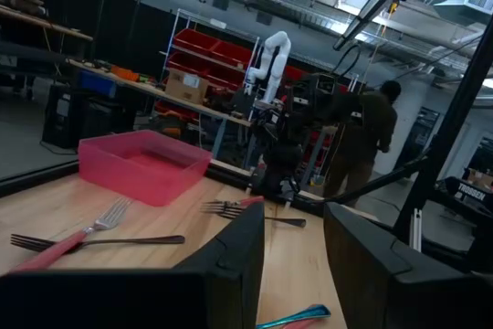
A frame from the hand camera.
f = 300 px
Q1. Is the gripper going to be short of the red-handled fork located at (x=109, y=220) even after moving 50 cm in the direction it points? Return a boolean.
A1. false

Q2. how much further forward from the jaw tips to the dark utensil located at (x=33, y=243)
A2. 0.190 m

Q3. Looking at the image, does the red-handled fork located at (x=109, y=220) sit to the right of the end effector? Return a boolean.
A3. false

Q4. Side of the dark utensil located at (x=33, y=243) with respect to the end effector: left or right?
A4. left

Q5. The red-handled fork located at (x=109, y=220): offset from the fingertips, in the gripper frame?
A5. left 0.260 m, then down 0.172 m, then forward 0.291 m

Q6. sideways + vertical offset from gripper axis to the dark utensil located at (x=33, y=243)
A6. left 0.290 m, then down 0.143 m

